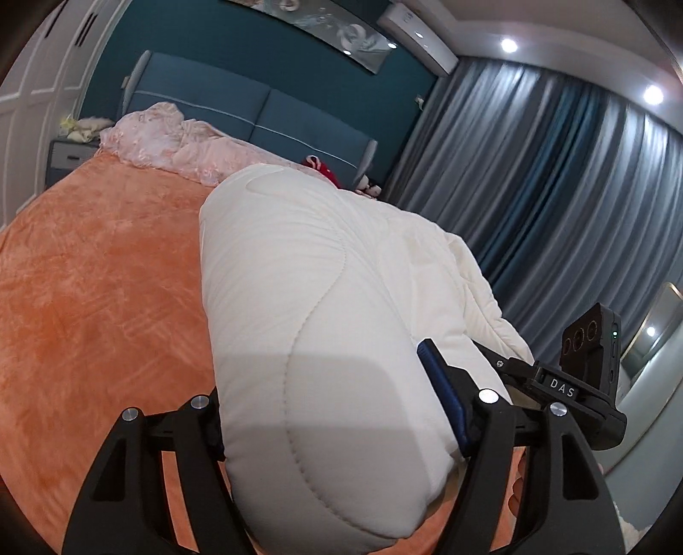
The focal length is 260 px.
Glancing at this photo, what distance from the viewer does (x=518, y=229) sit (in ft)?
4.45

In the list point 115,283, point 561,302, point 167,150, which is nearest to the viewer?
point 115,283

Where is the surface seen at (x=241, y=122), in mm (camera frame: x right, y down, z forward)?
(-651, -1009, 1404)

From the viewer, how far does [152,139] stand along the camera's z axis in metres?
0.90

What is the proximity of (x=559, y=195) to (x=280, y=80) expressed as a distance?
6.462 feet

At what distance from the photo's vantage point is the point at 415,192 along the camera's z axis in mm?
2087

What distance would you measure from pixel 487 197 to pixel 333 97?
4.422 feet

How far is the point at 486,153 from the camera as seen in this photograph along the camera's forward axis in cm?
156.8

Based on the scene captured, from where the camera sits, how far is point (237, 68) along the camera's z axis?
1.21 m

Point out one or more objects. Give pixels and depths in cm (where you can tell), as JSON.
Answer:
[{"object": "headboard", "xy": [256, 107], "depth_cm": 141.0}, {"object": "white quilt", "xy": [325, 273]}, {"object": "orange bed", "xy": [98, 278]}]

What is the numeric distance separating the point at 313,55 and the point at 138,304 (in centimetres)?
199.5

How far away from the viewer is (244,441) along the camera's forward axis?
2.43 inches

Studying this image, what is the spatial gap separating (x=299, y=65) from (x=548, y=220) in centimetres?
195.7

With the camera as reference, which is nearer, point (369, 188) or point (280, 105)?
point (280, 105)

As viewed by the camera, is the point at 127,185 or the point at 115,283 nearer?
the point at 115,283

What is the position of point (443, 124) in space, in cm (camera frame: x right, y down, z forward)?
(88.9, -133.8, 188.5)

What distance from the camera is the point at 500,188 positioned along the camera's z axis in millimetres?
1478

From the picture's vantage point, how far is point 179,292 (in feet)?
1.54
